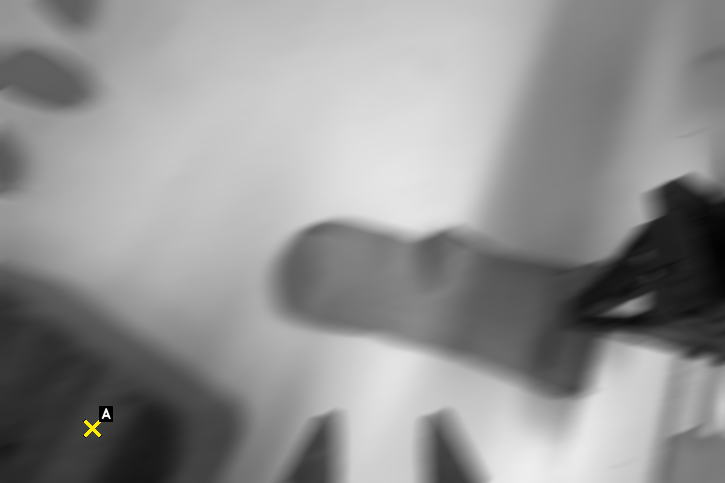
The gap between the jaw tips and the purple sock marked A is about 9.7 inches.
